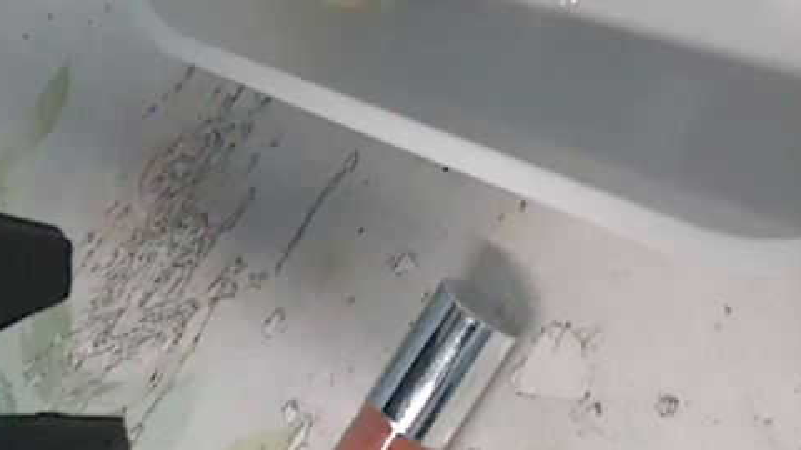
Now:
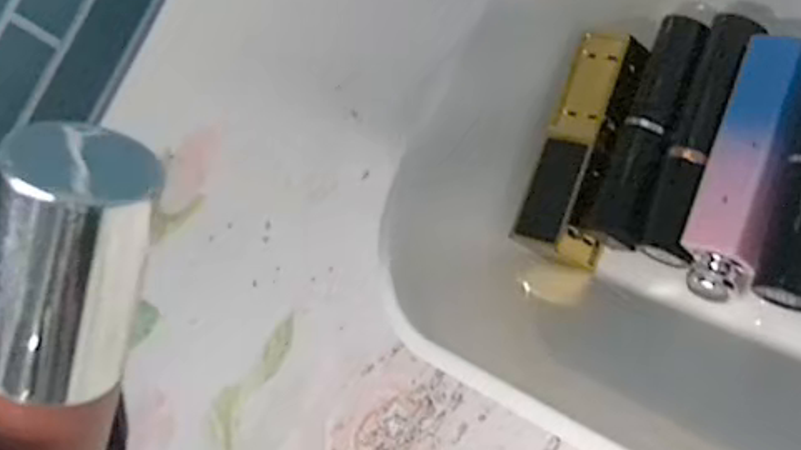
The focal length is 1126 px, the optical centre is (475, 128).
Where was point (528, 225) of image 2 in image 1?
out of view
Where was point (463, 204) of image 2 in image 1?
out of view
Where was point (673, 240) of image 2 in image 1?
out of view
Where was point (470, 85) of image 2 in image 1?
out of view
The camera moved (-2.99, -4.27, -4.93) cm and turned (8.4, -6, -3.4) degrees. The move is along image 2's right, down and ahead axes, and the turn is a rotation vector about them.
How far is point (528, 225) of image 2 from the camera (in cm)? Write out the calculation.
Same point in image 1: out of view, so can't triangulate
Estimated depth ≈ 38.6 cm
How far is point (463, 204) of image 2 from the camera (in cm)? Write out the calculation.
Same point in image 1: out of view, so can't triangulate
Estimated depth ≈ 39.0 cm
